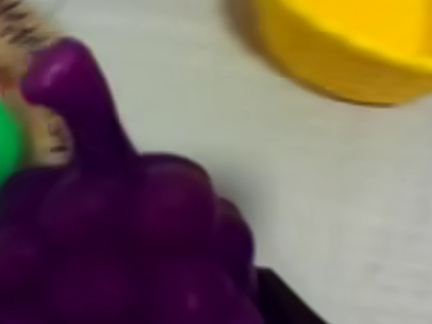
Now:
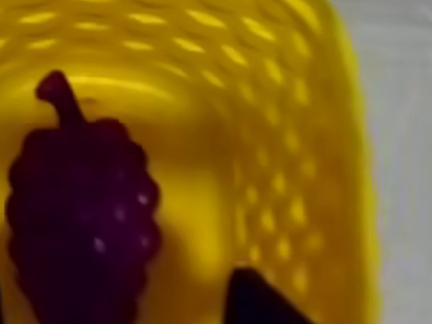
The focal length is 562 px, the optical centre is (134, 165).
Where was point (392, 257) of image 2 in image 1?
out of view
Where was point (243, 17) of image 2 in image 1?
out of view
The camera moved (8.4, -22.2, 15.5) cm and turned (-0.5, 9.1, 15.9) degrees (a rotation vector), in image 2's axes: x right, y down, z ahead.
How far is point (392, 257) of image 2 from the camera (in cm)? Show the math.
Same point in image 1: out of view, so can't triangulate
Depth ≈ 26.5 cm
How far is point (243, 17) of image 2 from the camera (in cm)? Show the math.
Same point in image 1: out of view, so can't triangulate
Depth ≈ 21.0 cm
